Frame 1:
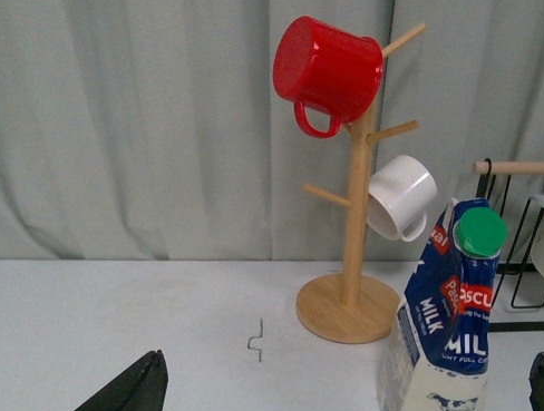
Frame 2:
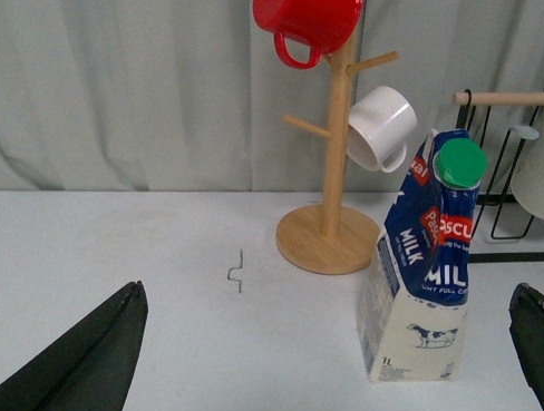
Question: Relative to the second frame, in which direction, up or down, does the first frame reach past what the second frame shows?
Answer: up

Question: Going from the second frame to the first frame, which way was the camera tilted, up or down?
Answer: up

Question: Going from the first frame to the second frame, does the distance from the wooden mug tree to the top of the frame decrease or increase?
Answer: decrease

